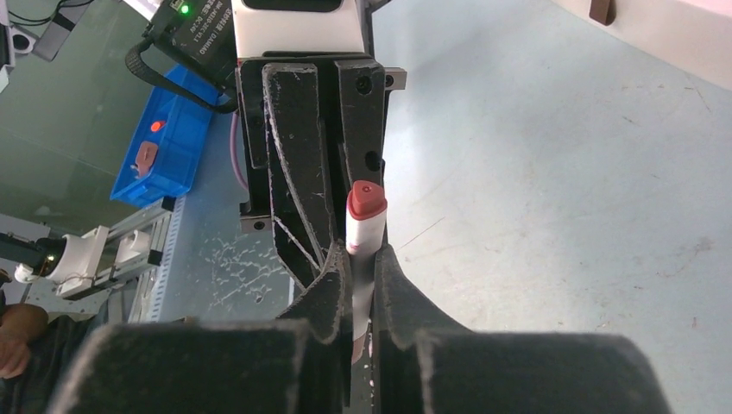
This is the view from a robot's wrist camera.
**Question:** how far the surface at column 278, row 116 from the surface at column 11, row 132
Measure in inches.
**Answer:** 67.2 inches

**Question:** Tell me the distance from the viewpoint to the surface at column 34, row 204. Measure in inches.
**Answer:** 63.0 inches

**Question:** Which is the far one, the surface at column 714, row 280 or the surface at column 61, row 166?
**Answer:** The surface at column 61, row 166

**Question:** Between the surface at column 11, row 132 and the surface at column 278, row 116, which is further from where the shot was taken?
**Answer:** The surface at column 11, row 132

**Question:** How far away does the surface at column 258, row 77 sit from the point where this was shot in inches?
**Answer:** 6.1 inches

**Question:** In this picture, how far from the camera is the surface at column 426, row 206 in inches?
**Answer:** 16.7 inches

